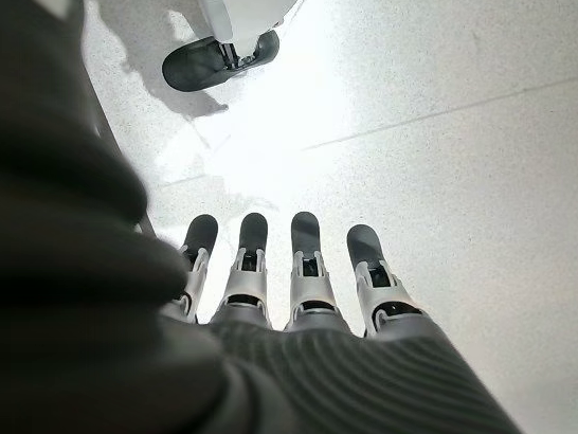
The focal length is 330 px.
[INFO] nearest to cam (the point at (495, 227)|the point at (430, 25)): point at (430, 25)
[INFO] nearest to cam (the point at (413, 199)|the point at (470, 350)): point at (413, 199)
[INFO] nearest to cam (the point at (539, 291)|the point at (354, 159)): point at (354, 159)
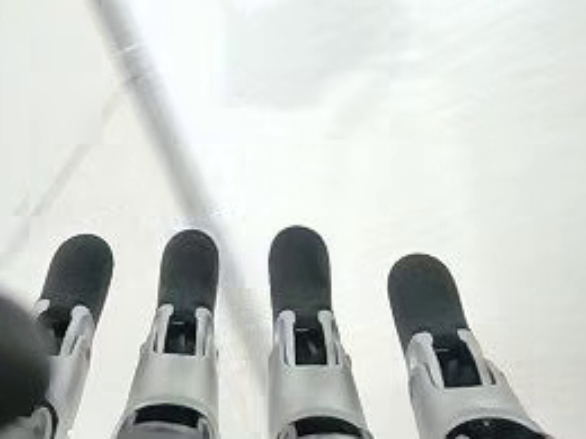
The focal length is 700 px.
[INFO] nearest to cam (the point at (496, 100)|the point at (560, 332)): point at (496, 100)
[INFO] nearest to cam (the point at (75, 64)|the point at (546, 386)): point at (75, 64)
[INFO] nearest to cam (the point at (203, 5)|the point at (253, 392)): point at (203, 5)
